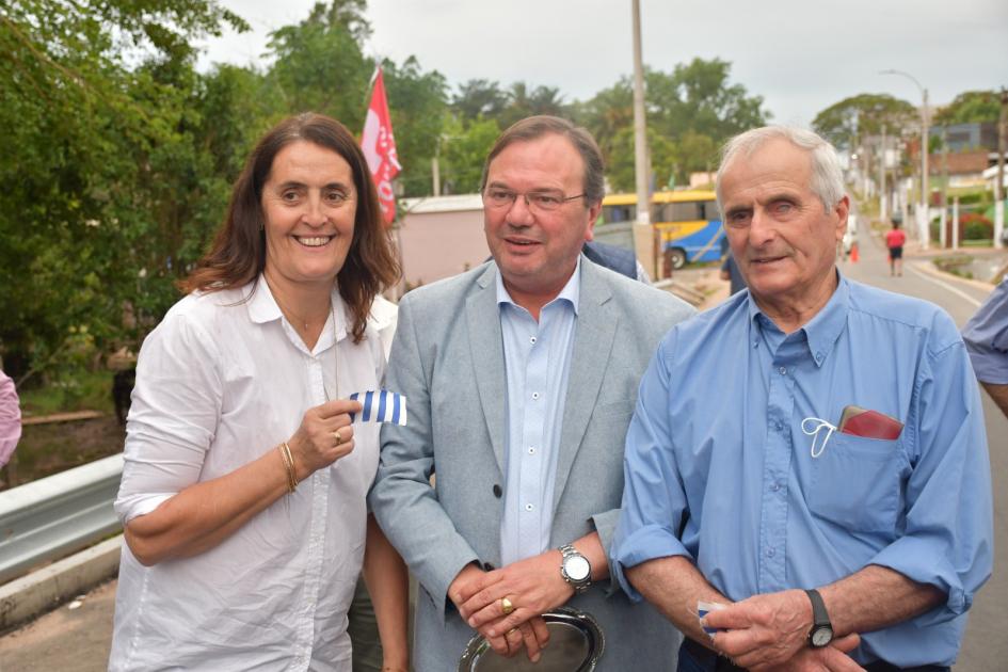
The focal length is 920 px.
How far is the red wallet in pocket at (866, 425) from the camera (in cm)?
204.1
